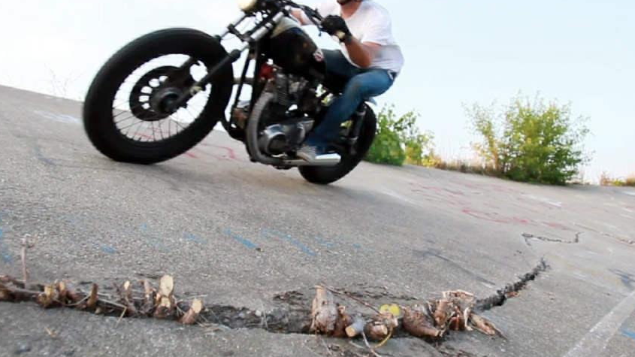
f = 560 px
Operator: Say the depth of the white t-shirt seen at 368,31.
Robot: About 119.0in
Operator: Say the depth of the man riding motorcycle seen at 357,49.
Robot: About 112.9in
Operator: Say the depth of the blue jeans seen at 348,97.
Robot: About 119.5in
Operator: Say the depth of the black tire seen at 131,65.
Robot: About 94.3in
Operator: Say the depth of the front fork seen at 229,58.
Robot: About 104.4in
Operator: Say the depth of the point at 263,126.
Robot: About 110.9in
